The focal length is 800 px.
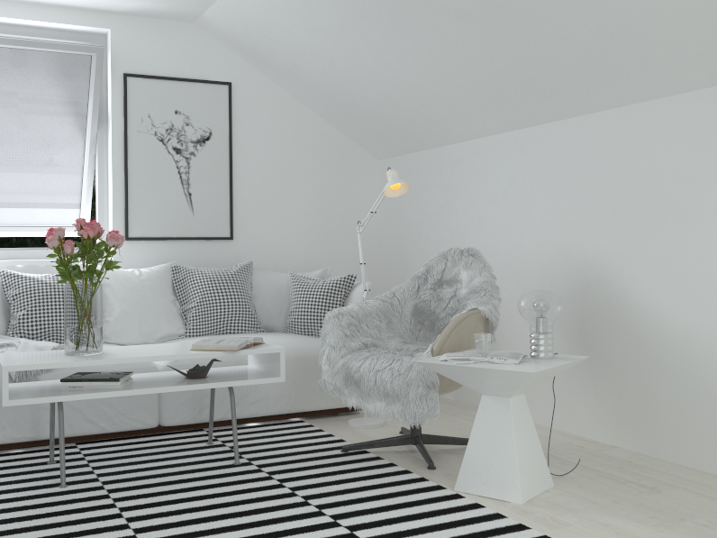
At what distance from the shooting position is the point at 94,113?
5049 mm

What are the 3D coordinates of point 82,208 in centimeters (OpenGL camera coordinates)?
(-188, 41, -537)

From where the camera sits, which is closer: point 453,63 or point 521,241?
point 453,63

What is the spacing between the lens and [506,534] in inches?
106

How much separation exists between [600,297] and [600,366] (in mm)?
337

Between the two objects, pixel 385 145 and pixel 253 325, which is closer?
pixel 253 325

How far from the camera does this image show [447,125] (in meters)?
4.87

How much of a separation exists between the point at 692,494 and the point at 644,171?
1.43 metres

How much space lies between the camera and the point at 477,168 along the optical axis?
484 cm

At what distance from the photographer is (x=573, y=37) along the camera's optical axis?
3.49 m

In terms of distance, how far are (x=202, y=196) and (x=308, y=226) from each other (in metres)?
0.80

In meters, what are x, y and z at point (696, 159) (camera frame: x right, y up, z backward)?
(1.45, 0.47, -3.44)

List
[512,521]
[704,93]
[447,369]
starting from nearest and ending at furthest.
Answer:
[512,521]
[447,369]
[704,93]

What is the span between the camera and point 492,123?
4.57 meters

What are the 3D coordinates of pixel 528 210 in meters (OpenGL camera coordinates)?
(0.94, 0.32, -4.43)

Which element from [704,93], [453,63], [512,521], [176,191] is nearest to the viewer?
[512,521]

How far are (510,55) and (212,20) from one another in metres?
2.16

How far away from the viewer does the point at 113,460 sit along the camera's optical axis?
12.1 feet

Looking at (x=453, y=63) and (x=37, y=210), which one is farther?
(x=37, y=210)

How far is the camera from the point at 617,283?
12.7 ft

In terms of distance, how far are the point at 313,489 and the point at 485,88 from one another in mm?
2279

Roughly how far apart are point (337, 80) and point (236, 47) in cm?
79

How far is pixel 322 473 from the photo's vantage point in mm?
3448
